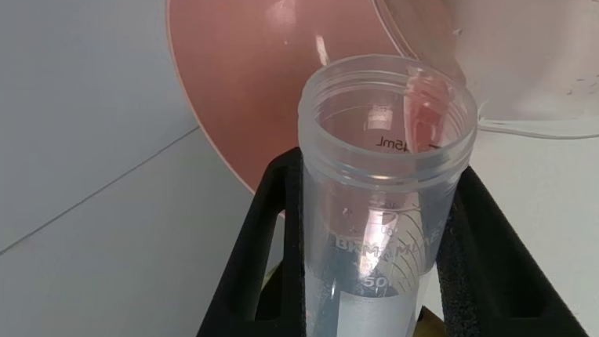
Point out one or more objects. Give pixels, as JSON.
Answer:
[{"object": "clear beaker", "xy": [573, 58]}]

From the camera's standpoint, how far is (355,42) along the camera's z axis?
0.27 metres

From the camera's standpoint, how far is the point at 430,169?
0.310 feet

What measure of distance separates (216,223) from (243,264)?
520 mm

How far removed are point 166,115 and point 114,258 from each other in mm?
152

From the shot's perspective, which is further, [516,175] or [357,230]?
[516,175]

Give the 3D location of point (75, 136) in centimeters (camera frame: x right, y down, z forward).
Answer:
(-14.9, -2.1, 34.5)

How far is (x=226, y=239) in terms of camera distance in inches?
25.75

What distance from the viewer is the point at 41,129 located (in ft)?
1.05

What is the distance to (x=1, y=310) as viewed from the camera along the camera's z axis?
391 mm

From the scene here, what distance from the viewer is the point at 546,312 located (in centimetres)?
7.4

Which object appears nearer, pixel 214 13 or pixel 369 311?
pixel 369 311

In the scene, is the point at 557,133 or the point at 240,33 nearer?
the point at 557,133

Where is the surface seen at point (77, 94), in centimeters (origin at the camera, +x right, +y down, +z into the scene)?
(-13.9, -4.6, 32.4)

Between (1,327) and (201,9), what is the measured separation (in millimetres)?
313

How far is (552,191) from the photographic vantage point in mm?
246

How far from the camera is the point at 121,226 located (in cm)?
44.9

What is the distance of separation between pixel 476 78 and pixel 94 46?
0.22 m
